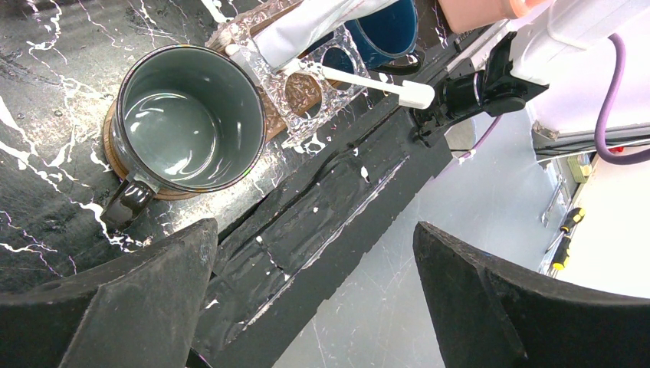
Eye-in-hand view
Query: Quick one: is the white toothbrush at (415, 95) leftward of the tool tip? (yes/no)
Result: No
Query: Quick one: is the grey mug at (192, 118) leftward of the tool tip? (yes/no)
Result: Yes
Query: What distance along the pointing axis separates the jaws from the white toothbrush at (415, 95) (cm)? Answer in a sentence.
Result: Counting only the direction the gripper points, the white toothbrush at (415, 95) is ahead of the jaw tips by 15.1 cm.
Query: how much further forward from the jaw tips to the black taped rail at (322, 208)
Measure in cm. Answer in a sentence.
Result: Measured along the approach axis, the fingertips are short of the black taped rail at (322, 208) by 15.3 cm.
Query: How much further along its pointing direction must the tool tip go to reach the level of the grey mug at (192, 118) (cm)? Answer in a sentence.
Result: Along the gripper's pointing direction, the grey mug at (192, 118) lies ahead of the fingertips by 13.5 cm.
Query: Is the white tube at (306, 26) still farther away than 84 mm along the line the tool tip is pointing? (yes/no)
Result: Yes
